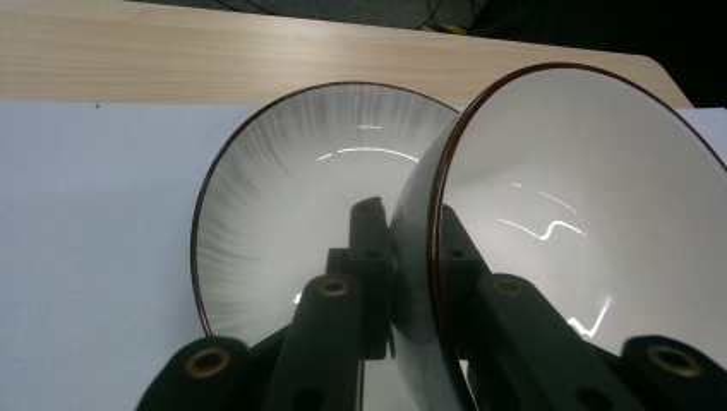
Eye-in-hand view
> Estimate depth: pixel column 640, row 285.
Roughly 11.3 centimeters.
